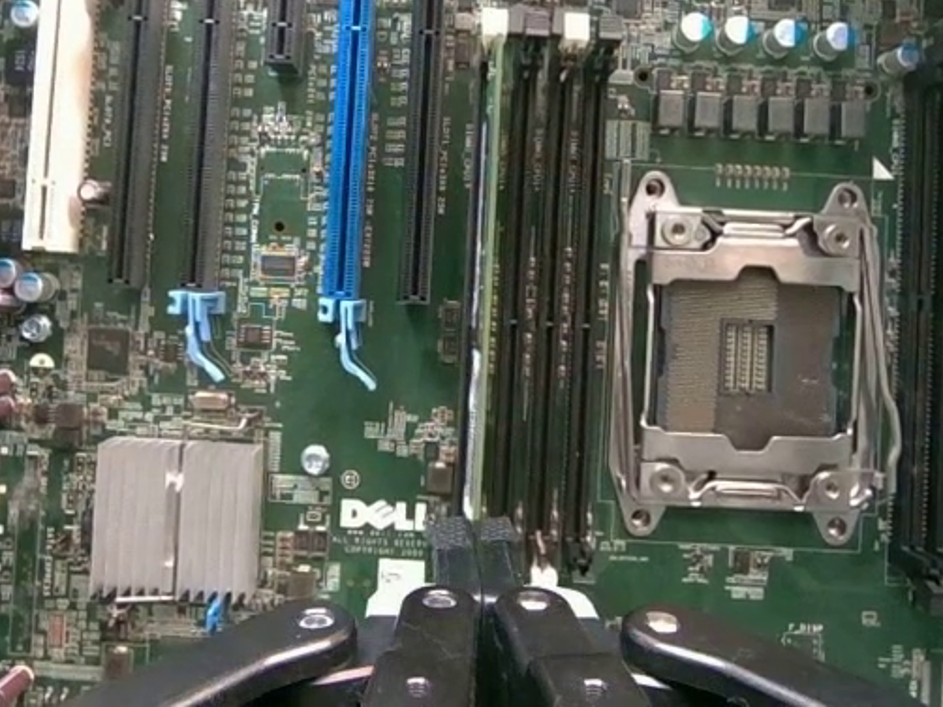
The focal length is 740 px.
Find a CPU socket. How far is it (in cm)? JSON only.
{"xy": [742, 388], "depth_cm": 21.1}
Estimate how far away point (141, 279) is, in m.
0.21
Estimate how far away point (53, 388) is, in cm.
21.4
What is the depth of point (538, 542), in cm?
20.7
